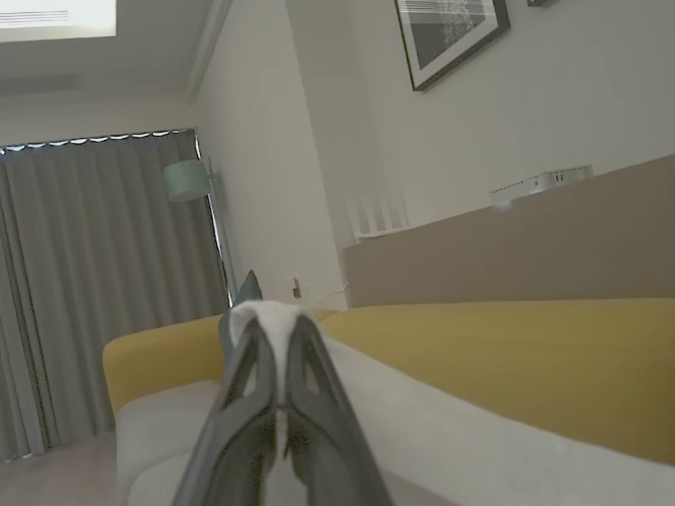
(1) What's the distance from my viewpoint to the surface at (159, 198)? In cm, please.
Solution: Roughly 360.5 cm.
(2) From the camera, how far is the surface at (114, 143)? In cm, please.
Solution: Roughly 353.4 cm.
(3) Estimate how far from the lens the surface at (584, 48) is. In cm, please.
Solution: Roughly 126.3 cm.
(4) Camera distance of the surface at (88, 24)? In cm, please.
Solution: Roughly 270.9 cm.
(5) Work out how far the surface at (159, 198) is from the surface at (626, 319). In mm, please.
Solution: Roughly 3412 mm.
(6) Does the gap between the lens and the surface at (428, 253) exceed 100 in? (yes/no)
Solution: No.
